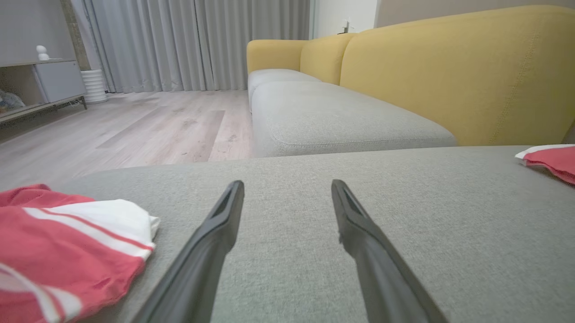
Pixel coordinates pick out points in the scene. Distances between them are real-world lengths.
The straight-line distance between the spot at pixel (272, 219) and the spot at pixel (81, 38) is 337.6 centimetres.
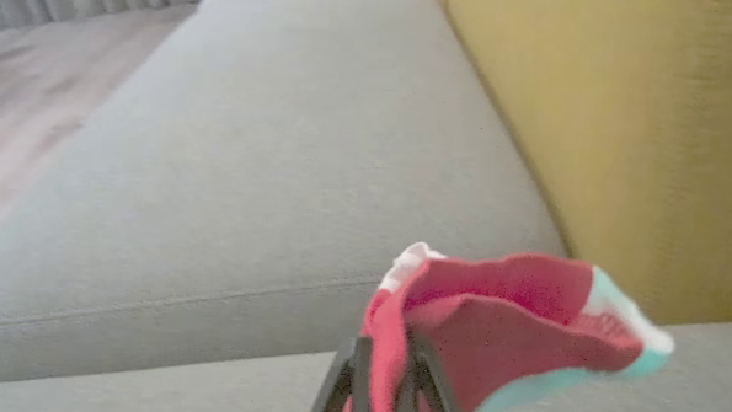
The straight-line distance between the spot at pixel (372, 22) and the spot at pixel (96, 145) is 51.8 centimetres.
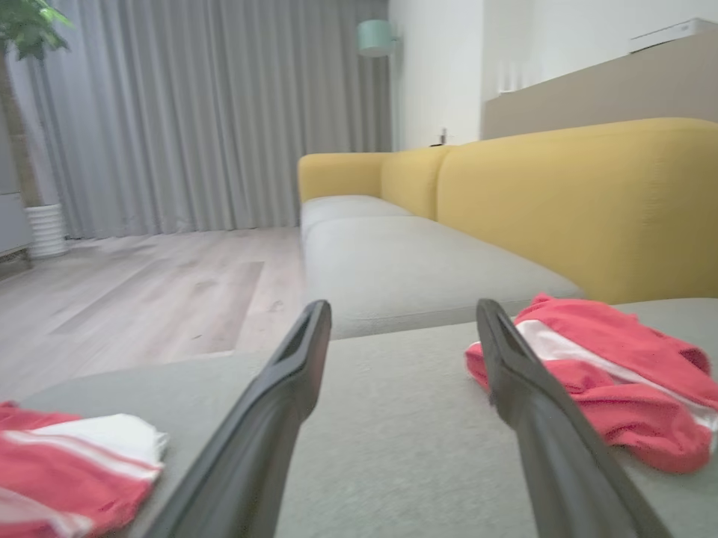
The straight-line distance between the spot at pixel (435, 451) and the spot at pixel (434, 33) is 272.0 centimetres.
